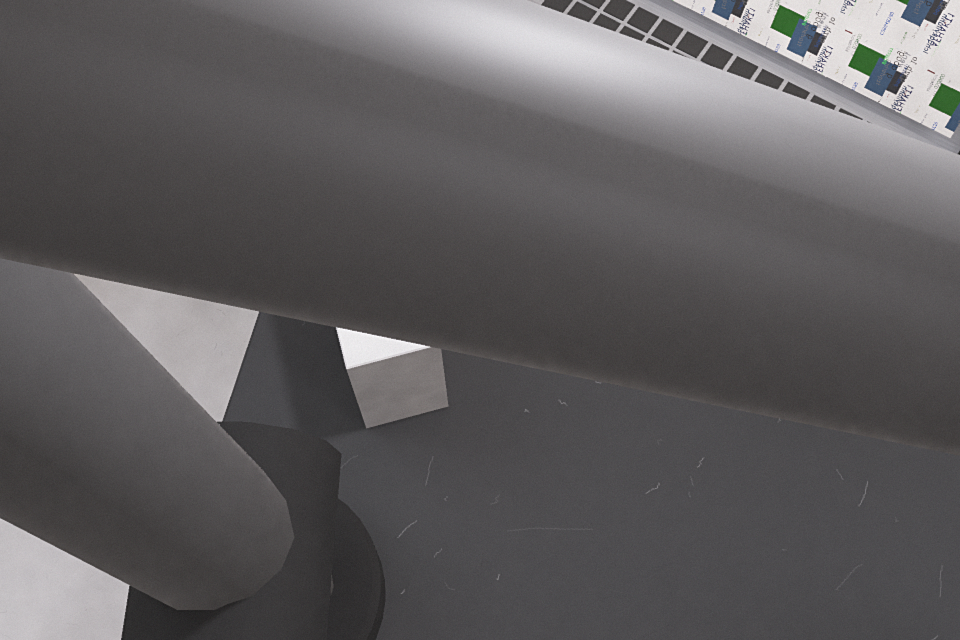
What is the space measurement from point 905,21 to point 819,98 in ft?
0.248

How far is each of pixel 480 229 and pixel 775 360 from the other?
7.2 centimetres

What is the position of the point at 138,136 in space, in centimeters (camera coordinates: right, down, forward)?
(-5.1, -2.7, 16.9)

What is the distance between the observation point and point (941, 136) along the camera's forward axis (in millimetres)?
727

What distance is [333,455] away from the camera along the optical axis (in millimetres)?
539

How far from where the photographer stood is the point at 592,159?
19.8cm

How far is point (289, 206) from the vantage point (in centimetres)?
18.1

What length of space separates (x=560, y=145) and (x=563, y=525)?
0.477 meters

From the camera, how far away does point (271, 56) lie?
0.174 metres

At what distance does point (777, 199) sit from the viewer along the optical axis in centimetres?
21.5

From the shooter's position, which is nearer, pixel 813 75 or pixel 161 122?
pixel 161 122

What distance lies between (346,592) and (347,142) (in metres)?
0.456

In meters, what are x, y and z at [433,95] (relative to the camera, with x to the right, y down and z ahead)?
(-0.008, -0.036, 0.185)

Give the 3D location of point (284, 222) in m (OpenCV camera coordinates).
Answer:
(-0.031, -0.016, 0.182)

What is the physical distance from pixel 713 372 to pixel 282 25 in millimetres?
110

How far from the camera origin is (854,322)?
22.7 cm

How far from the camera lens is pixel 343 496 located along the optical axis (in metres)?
0.657

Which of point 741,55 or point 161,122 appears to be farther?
point 741,55

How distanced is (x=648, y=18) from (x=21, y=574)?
1083mm

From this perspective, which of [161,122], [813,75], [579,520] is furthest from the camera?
[813,75]

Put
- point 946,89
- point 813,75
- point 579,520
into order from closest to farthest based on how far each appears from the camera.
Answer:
point 579,520, point 946,89, point 813,75

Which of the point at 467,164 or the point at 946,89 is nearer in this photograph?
the point at 467,164

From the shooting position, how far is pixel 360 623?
0.593 metres
